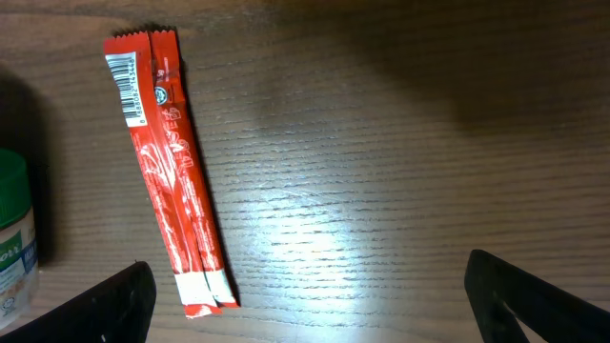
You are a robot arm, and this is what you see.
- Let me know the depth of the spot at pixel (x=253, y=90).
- 14.3 cm
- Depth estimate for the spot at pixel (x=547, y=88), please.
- 12.9 cm
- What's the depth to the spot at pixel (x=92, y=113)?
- 15.6 cm
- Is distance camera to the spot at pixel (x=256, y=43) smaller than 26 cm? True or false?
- True
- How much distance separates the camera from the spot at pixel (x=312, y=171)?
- 15.3 cm
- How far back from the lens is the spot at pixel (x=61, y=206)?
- 17.7 cm
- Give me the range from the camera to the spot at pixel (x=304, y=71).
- 13.8 cm
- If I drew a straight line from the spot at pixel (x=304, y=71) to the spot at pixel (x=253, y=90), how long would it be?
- 2.5 cm
